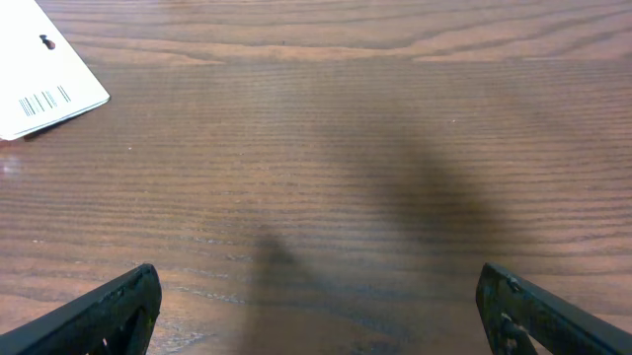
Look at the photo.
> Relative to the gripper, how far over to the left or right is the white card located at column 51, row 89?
Left: 7.4 inches
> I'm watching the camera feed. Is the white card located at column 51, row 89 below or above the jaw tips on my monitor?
Above
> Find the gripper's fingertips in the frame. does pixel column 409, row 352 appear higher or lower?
Lower
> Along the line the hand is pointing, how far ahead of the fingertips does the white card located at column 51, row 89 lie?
6.3 inches
